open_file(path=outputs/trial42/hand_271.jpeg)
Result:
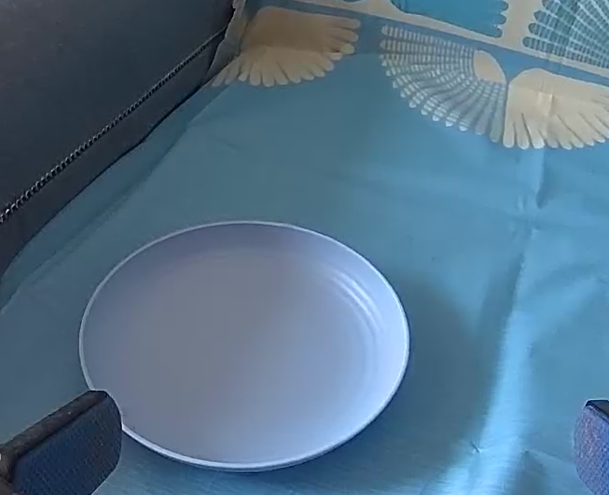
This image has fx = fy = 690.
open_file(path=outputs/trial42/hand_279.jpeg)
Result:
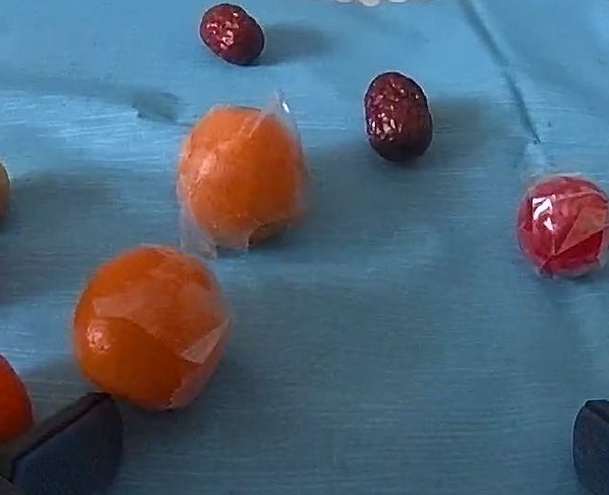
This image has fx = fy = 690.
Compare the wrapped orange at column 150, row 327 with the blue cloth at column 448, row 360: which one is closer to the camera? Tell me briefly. The wrapped orange is nearer the lens.
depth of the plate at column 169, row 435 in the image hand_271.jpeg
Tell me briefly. Around 37.7 centimeters.
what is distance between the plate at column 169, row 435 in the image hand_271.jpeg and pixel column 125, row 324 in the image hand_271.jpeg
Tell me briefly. Roughly 8.5 centimeters in a straight line.
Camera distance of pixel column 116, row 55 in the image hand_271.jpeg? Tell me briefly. Close to 55.8 centimeters.
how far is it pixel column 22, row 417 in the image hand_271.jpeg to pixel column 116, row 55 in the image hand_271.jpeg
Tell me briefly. It's about 31.5 centimeters.
